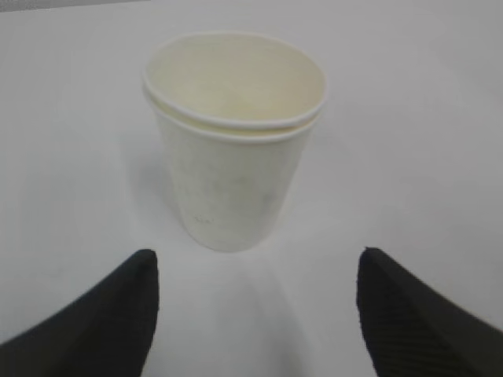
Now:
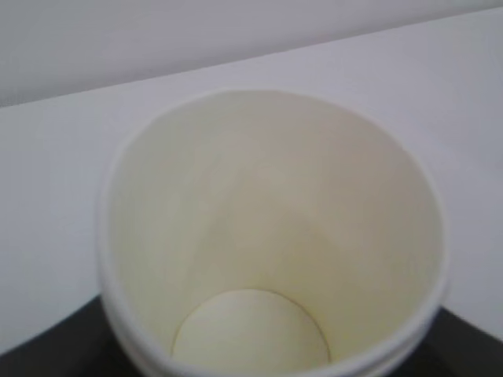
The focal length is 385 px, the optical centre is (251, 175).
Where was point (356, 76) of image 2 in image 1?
[397, 12]
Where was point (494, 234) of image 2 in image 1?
[486, 143]
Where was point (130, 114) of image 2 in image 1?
[192, 22]
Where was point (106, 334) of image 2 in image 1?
on the gripper
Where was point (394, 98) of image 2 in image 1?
[428, 34]
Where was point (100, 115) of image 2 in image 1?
[167, 20]
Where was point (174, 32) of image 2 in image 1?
out of view
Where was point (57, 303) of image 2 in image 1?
[137, 141]
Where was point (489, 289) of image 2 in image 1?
[468, 175]
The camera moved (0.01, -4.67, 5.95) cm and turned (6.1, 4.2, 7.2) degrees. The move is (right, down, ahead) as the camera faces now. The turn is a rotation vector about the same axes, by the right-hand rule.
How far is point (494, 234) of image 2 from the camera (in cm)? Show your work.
Match in image 1: (486, 143)
Lens distortion: small
With the camera's turn undone = (486, 143) rotated by (-6.1, -4.2, -7.2) degrees = (444, 158)
Shift in y = 158 - 234 = -76 px
Pixels from centre = 158 - 175 = -17 px
Depth = (focal length * move down - pixels from centre * move ahead) / shift = (385 * (-4.67) - (-17) * 5.95) / (-76) = (-1797.95 - (-101.15)) / (-76) = -1696.8 / (-76) = 22.3 cm
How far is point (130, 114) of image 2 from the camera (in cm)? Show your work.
Match in image 1: (192, 22)
Lens distortion: small
With the camera's turn undone = (192, 22) rotated by (-6.1, -4.2, -7.2) degrees = (149, 76)
Shift in y = 76 - 114 = -38 px
Pixels from centre = 76 - 175 = -99 px
Depth = (focal length * move down - pixels from centre * move ahead) / shift = (385 * (-4.67) - (-99) * 5.95) / (-38) = (-1797.95 - (-589.05)) / (-38) = -1208.9 / (-38) = 31.8 cm
